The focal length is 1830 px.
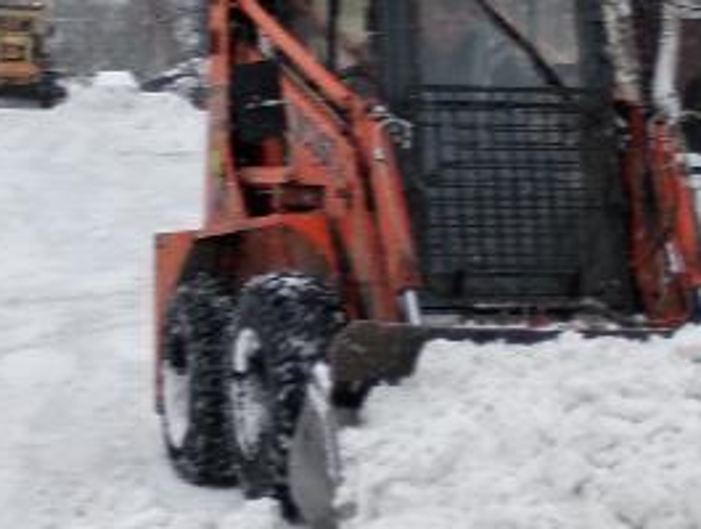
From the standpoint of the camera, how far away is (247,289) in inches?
311

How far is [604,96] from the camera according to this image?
8.13m

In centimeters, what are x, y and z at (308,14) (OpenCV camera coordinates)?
(-20, -120, 877)

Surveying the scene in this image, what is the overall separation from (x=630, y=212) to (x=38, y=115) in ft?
117

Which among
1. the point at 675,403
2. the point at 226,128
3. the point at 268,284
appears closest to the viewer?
the point at 675,403

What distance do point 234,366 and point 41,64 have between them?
153 feet

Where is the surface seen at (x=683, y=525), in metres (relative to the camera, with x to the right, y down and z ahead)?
(1.09, 0.85, 6.02)

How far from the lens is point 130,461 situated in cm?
916

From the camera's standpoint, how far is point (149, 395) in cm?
1099

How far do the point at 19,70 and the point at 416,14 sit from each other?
151ft

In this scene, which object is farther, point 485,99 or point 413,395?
point 485,99

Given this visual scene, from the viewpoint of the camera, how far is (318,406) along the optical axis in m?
6.85

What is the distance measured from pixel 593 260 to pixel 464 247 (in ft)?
2.00

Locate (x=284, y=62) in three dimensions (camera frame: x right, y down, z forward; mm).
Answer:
(-313, -957, 8612)

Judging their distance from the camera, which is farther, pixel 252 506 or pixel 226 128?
pixel 226 128

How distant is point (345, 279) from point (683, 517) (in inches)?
83.3

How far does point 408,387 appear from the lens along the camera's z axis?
670cm

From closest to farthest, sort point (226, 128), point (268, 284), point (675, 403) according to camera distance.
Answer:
point (675, 403) < point (268, 284) < point (226, 128)

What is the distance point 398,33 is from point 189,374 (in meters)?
2.00

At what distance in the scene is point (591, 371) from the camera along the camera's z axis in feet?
21.4

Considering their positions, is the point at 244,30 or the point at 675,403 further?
the point at 244,30

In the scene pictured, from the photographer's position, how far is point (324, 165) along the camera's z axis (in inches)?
311

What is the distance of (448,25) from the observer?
26.1ft
